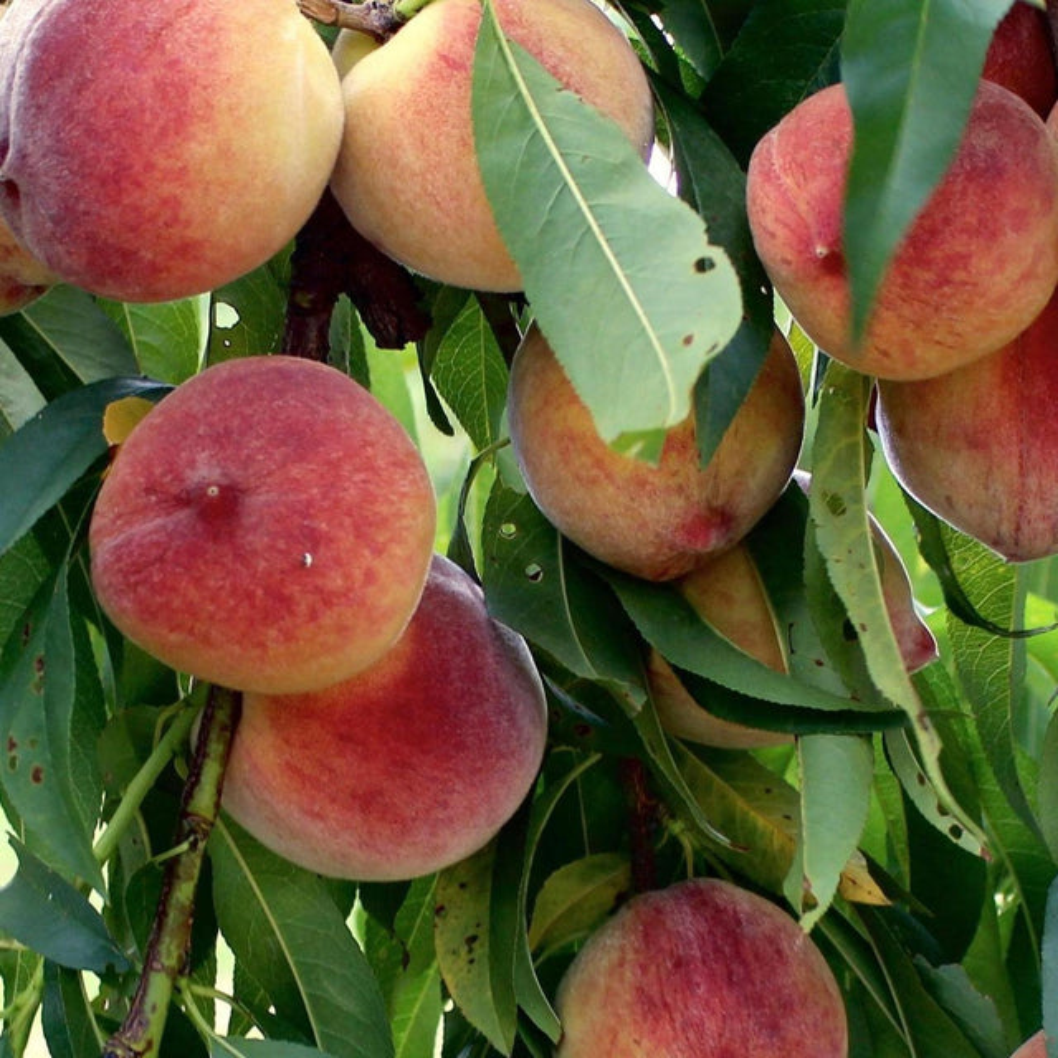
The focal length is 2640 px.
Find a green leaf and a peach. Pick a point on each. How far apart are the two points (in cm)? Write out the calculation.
Green leaf: at (862, 564), depth ~ 54.4 cm
Peach: at (265, 528), depth ~ 51.8 cm
Difference across the image ~ 12.1 cm
Depth difference = 54.4 - 51.8 = 2.6 cm
Total distance = sqrt(difference across the image**2 + depth difference**2) = sqrt(12.1**2 + 2.6**2) = 12.4 cm
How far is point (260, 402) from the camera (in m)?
0.533
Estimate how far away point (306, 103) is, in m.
0.531
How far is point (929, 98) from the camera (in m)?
0.460
